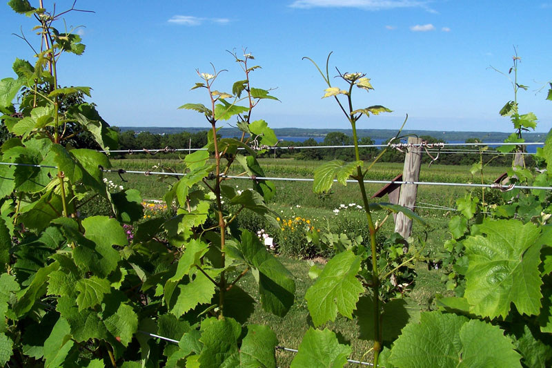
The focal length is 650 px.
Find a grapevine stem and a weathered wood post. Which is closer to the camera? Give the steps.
Grapevine stem: pixel (372, 244), depth ≈ 209.1 cm
Weathered wood post: pixel (409, 188), depth ≈ 417.9 cm
Comparison: 209.1 < 417.9
Answer: grapevine stem
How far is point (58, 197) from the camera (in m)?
2.426
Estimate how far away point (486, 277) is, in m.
2.060
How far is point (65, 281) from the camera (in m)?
2.257
